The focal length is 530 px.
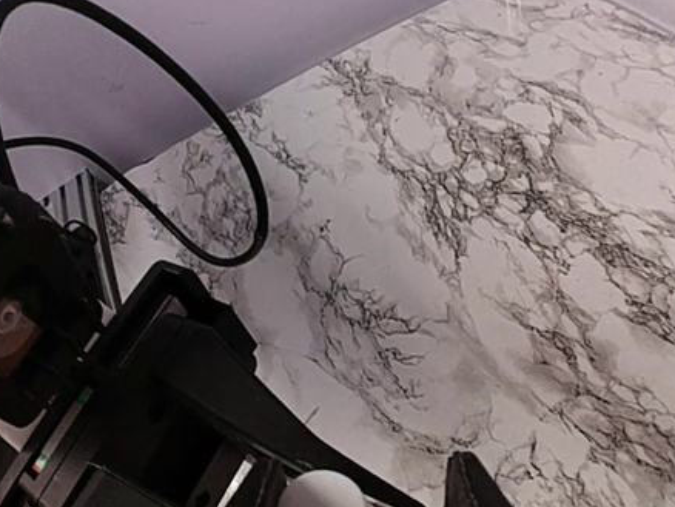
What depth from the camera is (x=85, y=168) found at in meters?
0.69

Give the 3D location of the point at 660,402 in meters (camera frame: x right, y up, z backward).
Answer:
(0.227, -0.111, -0.321)

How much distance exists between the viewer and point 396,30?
0.67 metres

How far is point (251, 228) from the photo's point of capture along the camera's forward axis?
1.735 feet

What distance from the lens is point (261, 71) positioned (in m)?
0.70

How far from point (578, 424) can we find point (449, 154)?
0.29m

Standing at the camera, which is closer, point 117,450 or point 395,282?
point 117,450

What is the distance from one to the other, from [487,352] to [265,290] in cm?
20.4

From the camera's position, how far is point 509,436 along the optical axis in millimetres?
345

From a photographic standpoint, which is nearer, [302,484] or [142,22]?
[302,484]

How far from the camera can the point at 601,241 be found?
1.339 ft

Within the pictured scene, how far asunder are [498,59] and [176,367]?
0.56 m

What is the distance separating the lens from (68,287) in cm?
9.8

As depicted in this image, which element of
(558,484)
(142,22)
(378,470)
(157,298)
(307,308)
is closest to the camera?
(157,298)

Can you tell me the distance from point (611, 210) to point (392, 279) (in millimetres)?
203

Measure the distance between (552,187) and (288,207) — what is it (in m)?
0.26

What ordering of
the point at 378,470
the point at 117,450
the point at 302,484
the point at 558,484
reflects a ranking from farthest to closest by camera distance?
the point at 378,470
the point at 558,484
the point at 117,450
the point at 302,484

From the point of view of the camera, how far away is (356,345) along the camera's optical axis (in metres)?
0.42

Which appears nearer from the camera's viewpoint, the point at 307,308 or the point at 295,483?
the point at 295,483

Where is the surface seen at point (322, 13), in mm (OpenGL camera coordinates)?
(-22, 333, -688)

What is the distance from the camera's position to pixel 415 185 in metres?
0.50

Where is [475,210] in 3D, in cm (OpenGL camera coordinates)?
(12.3, 3.8, -46.4)

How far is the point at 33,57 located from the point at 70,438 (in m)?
0.58
